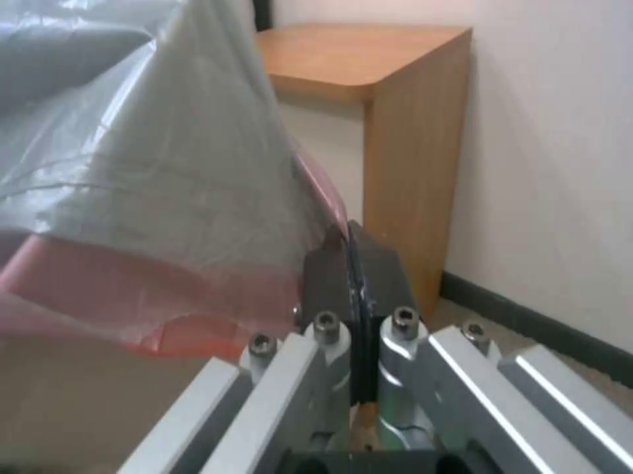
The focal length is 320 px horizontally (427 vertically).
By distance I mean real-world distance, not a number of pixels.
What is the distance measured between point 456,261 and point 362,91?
0.49 metres

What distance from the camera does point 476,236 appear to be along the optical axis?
659 mm

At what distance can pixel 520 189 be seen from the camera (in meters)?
0.57

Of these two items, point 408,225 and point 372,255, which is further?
point 408,225

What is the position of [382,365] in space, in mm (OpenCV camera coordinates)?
(20, 30, 97)

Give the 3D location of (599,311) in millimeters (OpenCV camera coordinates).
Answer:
(502, 101, 558)

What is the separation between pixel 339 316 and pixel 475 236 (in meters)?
0.65

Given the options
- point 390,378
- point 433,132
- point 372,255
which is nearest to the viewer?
point 390,378

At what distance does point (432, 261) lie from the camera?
2.120ft

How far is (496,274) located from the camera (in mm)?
660

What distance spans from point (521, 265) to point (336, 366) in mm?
661

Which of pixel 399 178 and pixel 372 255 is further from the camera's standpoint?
pixel 399 178

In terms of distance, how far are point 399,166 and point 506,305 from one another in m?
0.42

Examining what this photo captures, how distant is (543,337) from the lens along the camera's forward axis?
63.3cm

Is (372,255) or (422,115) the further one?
(422,115)

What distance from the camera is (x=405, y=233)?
1.612 ft

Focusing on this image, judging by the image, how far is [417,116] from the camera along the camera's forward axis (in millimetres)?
429

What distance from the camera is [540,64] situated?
0.49m

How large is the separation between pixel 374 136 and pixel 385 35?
9.98 inches

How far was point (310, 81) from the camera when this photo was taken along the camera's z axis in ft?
1.17

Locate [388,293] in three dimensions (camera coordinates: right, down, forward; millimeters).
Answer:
(25, 15, 109)

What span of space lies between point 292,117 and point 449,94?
263mm

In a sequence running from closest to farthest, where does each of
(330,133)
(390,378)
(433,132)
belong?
(390,378) → (330,133) → (433,132)
